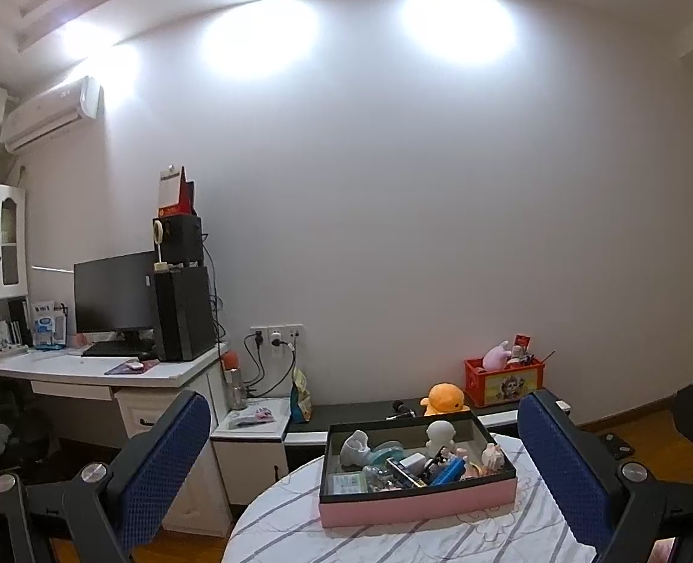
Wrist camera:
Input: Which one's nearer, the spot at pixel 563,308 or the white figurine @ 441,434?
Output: The white figurine @ 441,434.
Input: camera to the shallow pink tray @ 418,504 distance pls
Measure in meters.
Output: About 0.427 meters.
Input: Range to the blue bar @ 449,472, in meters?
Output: About 0.468 meters.
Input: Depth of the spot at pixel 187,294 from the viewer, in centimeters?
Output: About 136.0 centimeters.
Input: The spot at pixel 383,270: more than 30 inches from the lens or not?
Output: Yes.
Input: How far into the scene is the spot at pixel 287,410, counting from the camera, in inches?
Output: About 59.3 inches.
